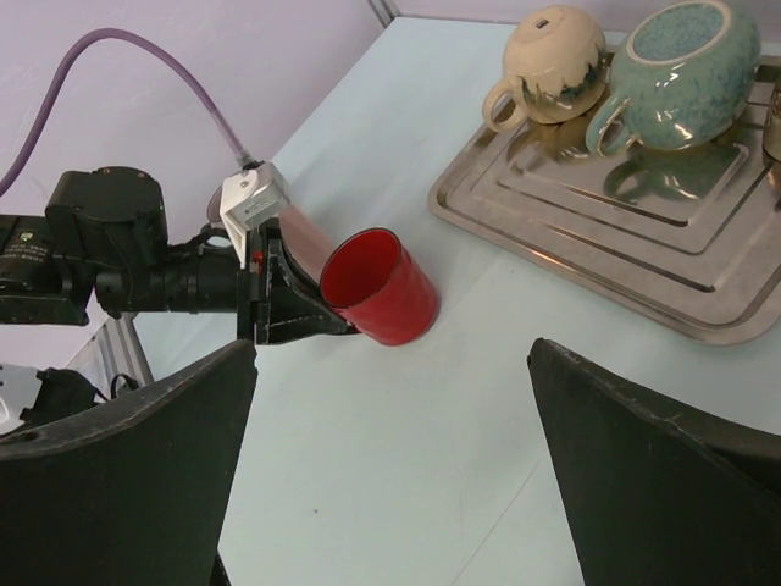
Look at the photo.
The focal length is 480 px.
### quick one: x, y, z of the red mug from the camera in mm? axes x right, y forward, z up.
(-18, 407, -5)

